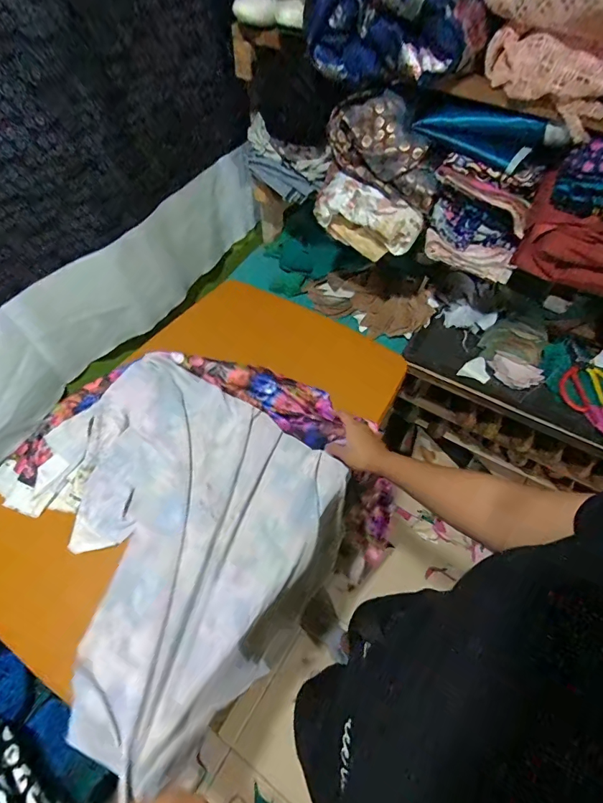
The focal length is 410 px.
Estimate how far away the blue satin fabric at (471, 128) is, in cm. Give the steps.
Edge pixels: (412, 117), (549, 153)
Real size ~ 22.9 cm
Size in pixels = sqrt((549 - 412)**2 + (153 - 117)**2) = 142 px
Distance from the camera = focal length * real size / size in pixels = 410 * 22.9 / 142 = 66.1 cm
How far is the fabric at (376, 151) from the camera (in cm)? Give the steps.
Edge pixels: (328, 123), (437, 184)
Real size ~ 22.3 cm
Size in pixels = sqrt((437 - 328)**2 + (184 - 123)**2) = 125 px
Distance from the camera = focal length * real size / size in pixels = 410 * 22.3 / 125 = 73.1 cm
